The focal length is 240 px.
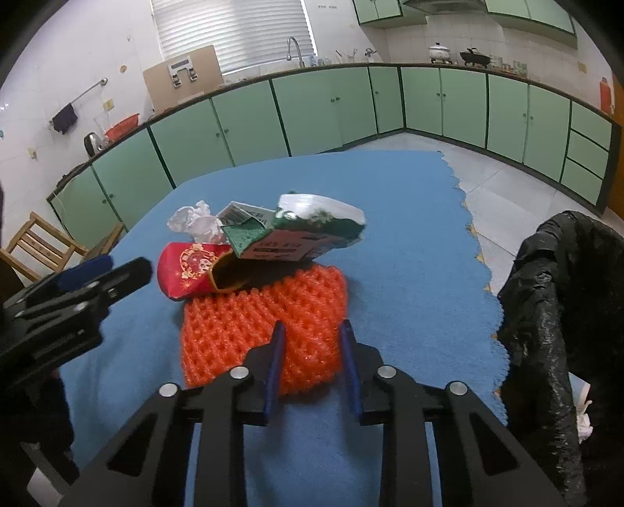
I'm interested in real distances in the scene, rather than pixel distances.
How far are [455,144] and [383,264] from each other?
2.277 metres

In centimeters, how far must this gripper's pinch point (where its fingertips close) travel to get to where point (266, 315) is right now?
2.8

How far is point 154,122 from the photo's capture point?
104.5cm

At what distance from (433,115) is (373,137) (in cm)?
66.2

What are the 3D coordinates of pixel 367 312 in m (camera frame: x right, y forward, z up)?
(0.036, 0.154, -0.031)

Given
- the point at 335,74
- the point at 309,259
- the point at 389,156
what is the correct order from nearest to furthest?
the point at 309,259 → the point at 389,156 → the point at 335,74

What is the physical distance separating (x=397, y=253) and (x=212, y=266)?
14.1cm

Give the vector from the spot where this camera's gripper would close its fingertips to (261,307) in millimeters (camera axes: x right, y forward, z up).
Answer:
(-31, 6, 12)

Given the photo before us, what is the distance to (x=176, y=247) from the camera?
6.84 inches

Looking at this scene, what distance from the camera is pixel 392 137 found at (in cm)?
201.5

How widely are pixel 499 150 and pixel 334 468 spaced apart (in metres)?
2.245

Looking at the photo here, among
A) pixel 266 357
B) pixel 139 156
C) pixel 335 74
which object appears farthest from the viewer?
pixel 335 74

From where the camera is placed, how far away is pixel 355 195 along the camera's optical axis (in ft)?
0.865

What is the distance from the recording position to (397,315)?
0.146 m

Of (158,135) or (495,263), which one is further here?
(158,135)

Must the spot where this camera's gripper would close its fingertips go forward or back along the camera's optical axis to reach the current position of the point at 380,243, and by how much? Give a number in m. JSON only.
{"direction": "forward", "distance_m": 0.069}

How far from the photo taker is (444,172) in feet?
0.869

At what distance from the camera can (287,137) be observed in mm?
1600

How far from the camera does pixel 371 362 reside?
85 mm

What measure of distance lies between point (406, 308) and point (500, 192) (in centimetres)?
151.9

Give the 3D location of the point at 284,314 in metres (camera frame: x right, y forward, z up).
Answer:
(-0.015, 0.127, -0.026)

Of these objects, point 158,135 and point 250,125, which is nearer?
point 158,135

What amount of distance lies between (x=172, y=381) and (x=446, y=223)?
26.7 cm

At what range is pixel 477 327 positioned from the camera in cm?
12.2

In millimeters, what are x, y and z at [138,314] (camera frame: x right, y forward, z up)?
(-182, 200, -51)

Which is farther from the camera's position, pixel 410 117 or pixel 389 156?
pixel 410 117

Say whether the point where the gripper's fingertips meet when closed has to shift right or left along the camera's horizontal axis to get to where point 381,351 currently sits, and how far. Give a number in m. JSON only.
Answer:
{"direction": "right", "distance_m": 0.040}
